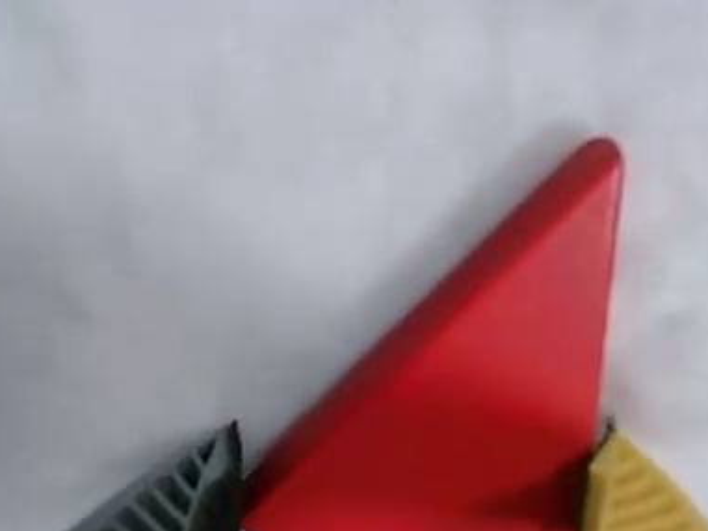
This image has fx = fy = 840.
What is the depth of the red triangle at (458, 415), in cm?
11.2
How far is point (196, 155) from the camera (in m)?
0.100
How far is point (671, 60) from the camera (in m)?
0.096
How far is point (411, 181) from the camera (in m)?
0.101
